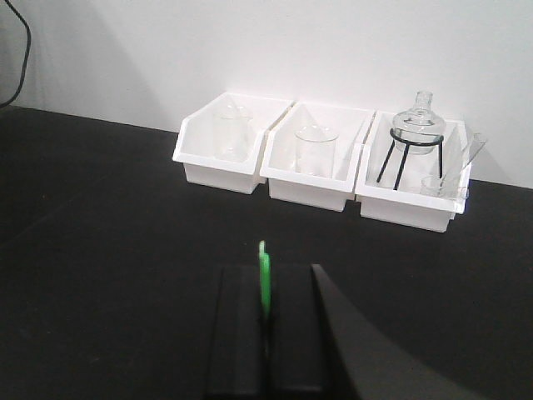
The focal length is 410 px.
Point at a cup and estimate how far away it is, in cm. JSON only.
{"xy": [315, 141], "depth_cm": 69.4}
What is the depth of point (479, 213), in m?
0.692
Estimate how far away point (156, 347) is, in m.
0.447
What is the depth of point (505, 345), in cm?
45.7
